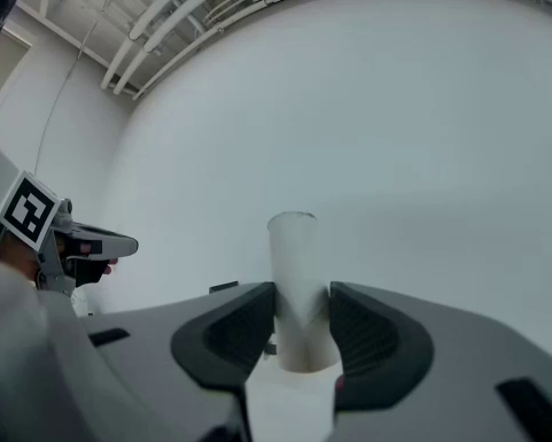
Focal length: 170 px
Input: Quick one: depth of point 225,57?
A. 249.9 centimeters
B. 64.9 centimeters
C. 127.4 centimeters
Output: B
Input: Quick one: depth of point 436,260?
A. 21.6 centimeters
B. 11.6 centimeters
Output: A
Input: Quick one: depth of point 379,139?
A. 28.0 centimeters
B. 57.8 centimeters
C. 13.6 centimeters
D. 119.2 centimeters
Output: A
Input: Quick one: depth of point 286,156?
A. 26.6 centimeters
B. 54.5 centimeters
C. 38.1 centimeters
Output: C
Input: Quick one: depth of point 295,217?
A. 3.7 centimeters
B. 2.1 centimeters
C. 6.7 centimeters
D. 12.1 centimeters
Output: D
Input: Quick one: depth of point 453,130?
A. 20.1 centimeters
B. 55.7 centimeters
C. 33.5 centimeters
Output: A
